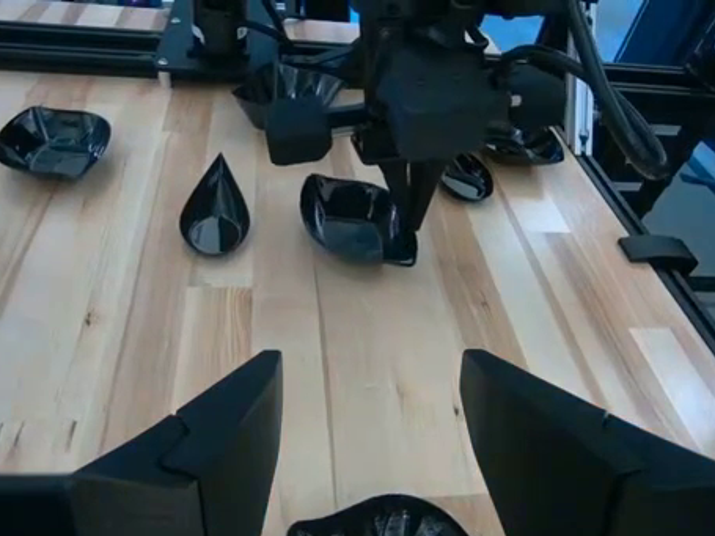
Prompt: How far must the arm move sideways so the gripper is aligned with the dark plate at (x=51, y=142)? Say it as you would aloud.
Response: left by twenty-three centimetres

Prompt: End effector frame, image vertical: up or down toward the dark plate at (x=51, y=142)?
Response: up

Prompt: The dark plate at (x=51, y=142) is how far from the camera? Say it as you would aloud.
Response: forty-one centimetres

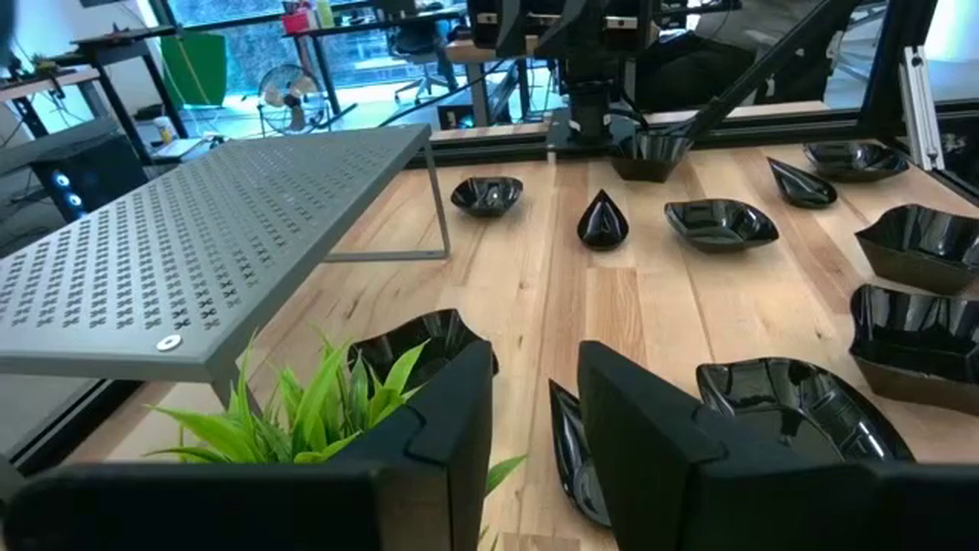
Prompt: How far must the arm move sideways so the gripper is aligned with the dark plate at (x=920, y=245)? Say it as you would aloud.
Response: right by thirty-two centimetres

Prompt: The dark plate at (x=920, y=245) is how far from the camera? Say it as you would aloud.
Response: thirty-eight centimetres

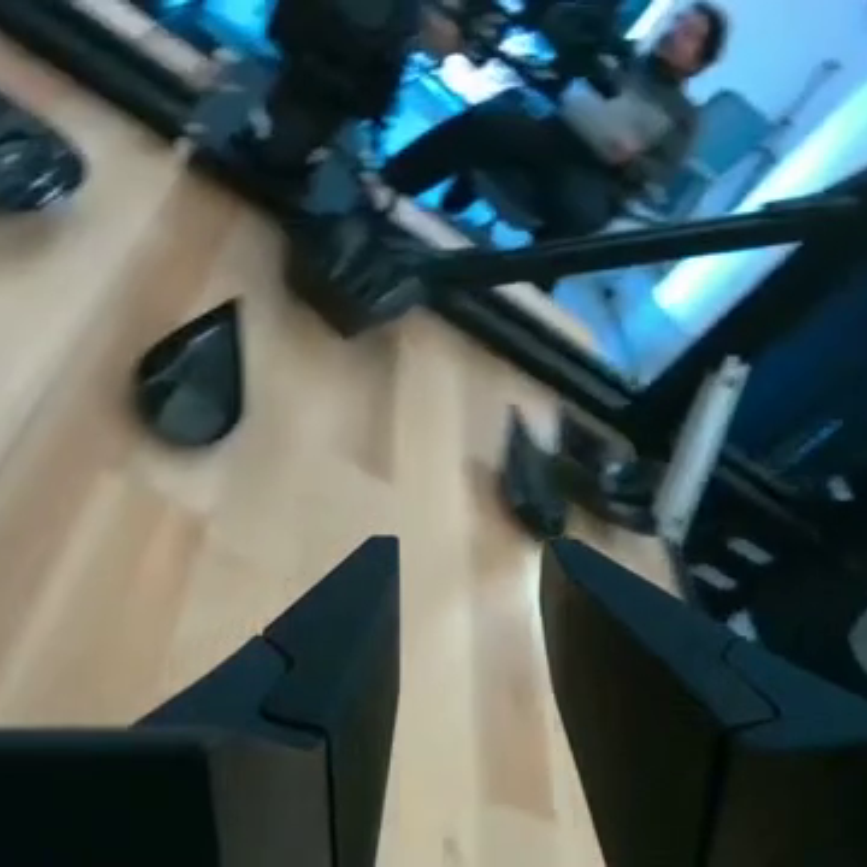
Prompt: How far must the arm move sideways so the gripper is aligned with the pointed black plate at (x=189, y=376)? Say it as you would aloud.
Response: left by eleven centimetres

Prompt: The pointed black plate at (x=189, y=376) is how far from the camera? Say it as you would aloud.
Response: thirty-four centimetres

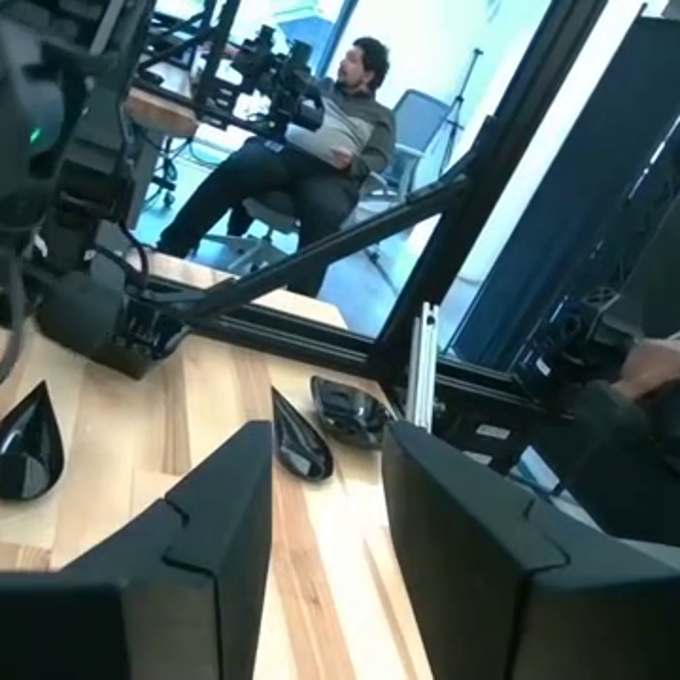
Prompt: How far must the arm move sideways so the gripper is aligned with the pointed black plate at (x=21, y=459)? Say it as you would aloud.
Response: left by seventeen centimetres

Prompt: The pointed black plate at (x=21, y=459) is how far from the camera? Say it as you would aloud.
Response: thirty-seven centimetres

